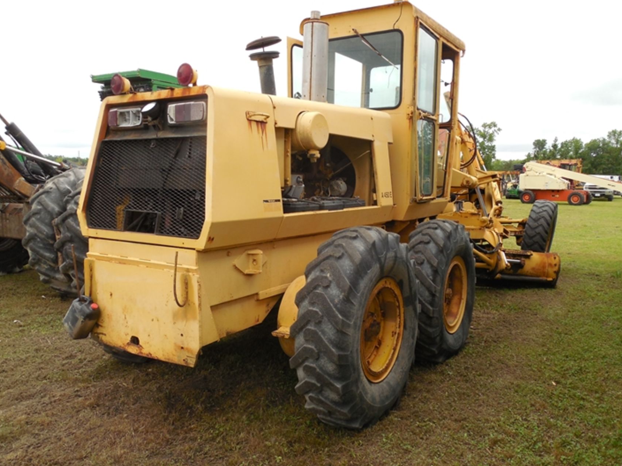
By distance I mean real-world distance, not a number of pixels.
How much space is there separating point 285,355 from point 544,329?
2663 millimetres

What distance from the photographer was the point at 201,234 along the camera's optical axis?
294 cm

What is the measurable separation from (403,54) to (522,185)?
24.6m

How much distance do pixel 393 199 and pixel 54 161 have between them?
17.6ft

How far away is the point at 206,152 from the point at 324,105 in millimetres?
1208

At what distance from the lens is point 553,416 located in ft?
11.4

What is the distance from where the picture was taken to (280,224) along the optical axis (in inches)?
134

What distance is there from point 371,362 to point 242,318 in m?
0.92

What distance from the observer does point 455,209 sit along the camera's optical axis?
7.23m

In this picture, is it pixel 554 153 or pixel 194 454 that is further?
pixel 554 153

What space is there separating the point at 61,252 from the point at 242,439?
313cm

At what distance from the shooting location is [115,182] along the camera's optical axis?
3559 mm

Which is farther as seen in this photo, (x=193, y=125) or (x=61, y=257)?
(x=61, y=257)

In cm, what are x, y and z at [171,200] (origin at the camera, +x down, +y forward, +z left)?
(-20, 325, 85)

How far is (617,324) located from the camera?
212 inches

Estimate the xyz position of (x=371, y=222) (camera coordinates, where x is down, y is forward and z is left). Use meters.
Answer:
(-0.09, 4.42, -0.50)

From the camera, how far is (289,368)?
413 centimetres

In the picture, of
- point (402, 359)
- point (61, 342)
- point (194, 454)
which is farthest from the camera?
point (61, 342)

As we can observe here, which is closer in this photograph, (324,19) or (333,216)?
(333,216)

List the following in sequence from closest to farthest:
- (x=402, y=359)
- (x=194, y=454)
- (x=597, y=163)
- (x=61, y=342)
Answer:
(x=194, y=454) → (x=402, y=359) → (x=61, y=342) → (x=597, y=163)

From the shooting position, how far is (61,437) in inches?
125

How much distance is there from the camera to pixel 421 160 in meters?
4.91

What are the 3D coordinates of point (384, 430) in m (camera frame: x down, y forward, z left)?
(1.21, 3.29, -0.45)
